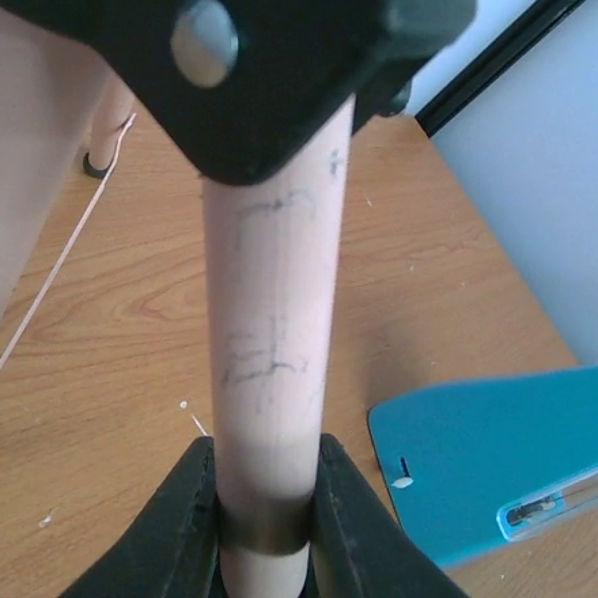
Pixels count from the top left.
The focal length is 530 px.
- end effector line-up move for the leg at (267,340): Right by 0.0 inches, then up by 1.6 inches
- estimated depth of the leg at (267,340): 2.2 inches
